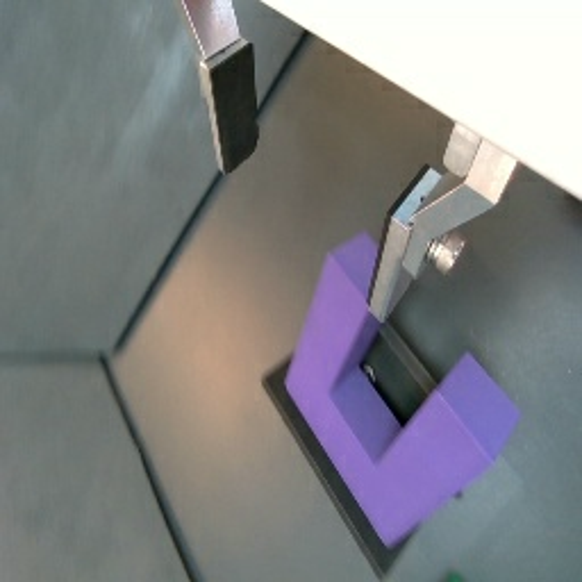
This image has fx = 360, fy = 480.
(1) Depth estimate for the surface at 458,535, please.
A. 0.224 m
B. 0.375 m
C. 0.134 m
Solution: A.
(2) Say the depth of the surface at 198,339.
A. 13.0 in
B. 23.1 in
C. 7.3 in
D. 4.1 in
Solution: A.
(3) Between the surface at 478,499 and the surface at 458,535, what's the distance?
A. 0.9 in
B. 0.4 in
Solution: A.
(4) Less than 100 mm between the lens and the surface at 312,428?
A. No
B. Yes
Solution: A.
